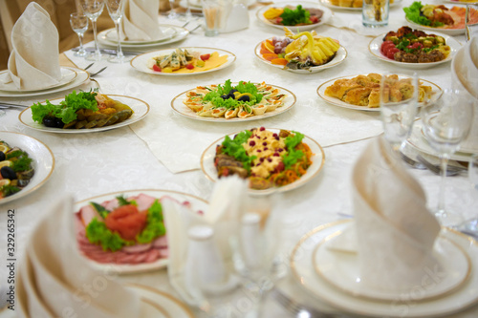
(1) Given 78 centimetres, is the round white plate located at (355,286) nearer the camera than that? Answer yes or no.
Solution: no
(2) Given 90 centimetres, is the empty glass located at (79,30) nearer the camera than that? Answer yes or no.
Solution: no
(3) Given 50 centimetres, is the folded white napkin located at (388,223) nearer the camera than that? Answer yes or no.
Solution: no
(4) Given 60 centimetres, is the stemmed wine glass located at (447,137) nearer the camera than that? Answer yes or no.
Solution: no
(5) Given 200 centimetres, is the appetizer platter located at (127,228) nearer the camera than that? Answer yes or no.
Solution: yes
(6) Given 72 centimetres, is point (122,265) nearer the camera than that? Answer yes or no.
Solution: no
